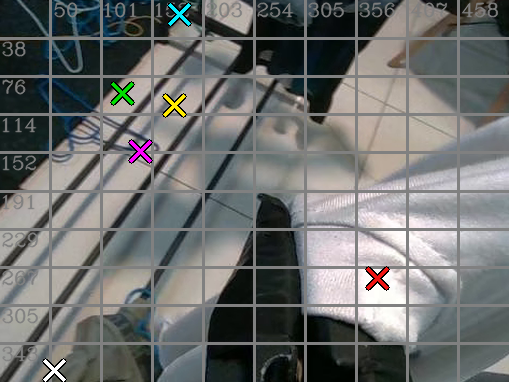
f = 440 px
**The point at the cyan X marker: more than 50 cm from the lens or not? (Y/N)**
Y

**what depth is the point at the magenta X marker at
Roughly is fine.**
98 cm

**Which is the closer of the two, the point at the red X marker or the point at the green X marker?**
The point at the red X marker

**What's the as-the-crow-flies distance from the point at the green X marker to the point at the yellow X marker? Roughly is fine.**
13 cm

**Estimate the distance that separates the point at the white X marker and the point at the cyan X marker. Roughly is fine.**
87 cm

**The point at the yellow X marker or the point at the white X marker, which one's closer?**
The point at the white X marker

